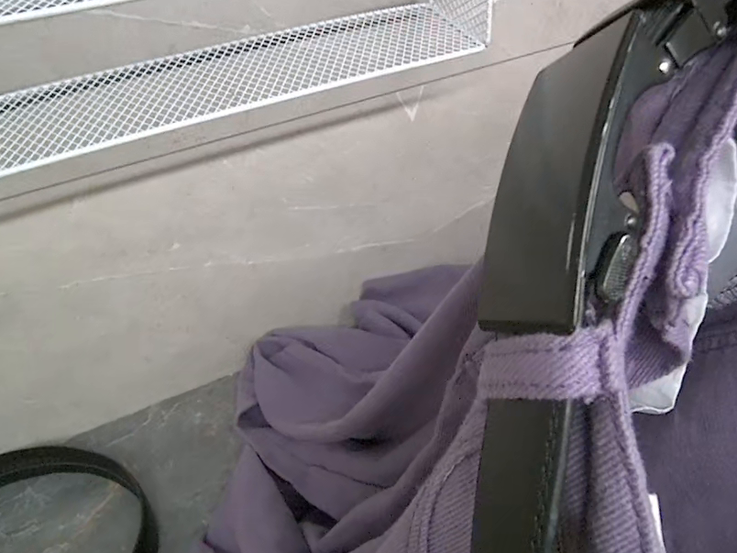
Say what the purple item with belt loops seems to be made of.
Woven cotton fabric, perhaps denim or twill
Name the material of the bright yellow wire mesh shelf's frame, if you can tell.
The mesh shelf is white, not yellow, and it looks like coated metal.
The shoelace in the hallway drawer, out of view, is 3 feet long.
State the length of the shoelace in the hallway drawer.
3 feet
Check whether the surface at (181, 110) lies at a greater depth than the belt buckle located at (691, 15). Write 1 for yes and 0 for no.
1
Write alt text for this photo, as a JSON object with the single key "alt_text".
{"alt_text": "Purple clothing with a black belt threaded through its loops, near a grey marbled wall with a white wire mesh shelf."}
